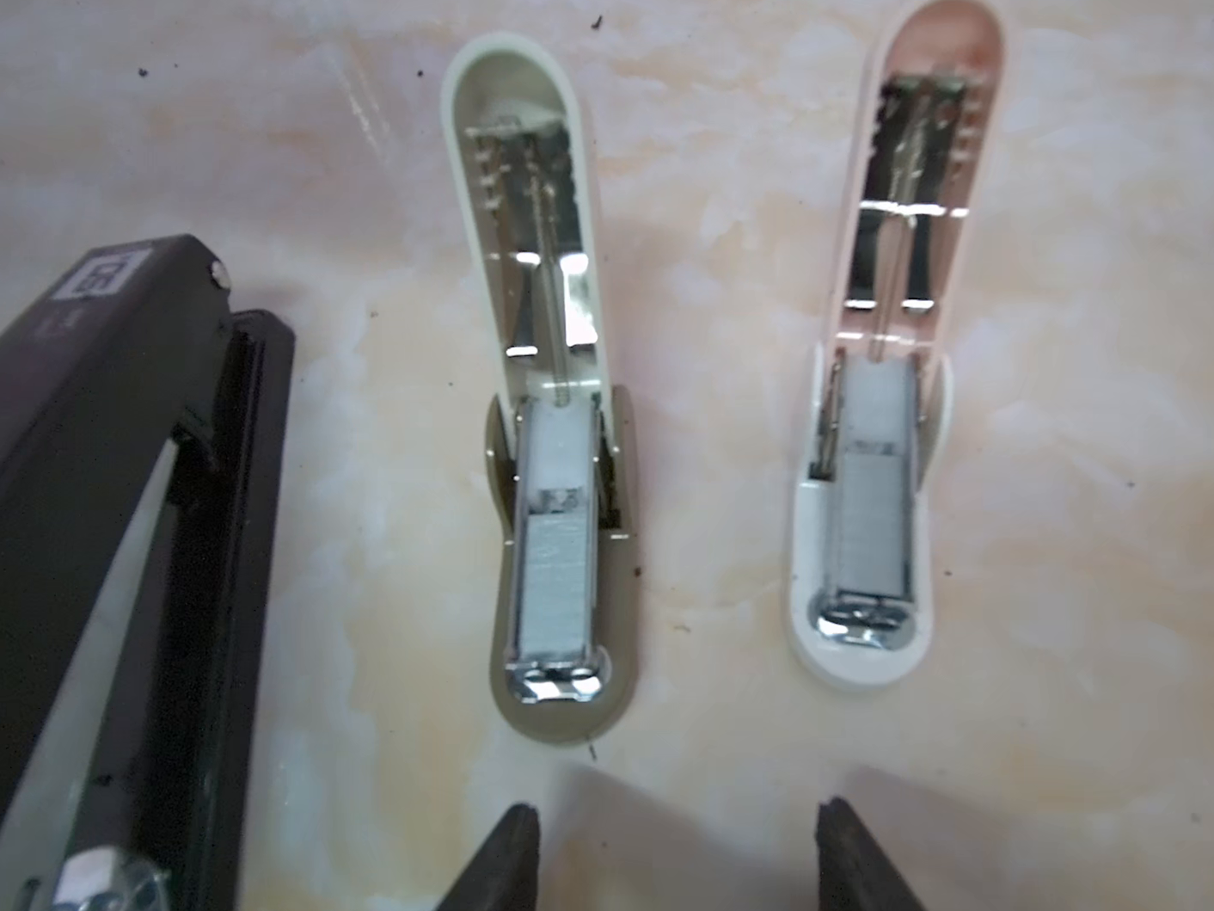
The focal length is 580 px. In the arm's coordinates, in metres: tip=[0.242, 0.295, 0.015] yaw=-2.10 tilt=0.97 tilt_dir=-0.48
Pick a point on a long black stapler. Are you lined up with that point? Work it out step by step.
Long black stapler: pixel (32, 611)
Spot straight below the gripper: (673, 834)
Offset right in the picture ≈ -0.090 m
Offset up in the picture ≈ 0.026 m
Picture right, in the arm's axes = (cos(yaw), sin(yaw)) = (cos(-2.10), sin(-2.10)) = (-0.505, -0.863)
Picture up, in the arm's axes = (-sin(yaw), cos(yaw)) = (0.863, -0.505)
Move = offset right * picture right + offset up * picture up = -0.090 * (-0.505, -0.863) + 0.026 * (0.863, -0.505) = (0.068, 0.065) m
New position = tip + move = (0.242, 0.295) + (0.068, 0.065) = (0.310, 0.360) m
Distance to move = sqrt(0.068^2 + 0.065^2) = 0.094 m
Lined up (within 0.02 m)? 0.094 >= 0.02, so no
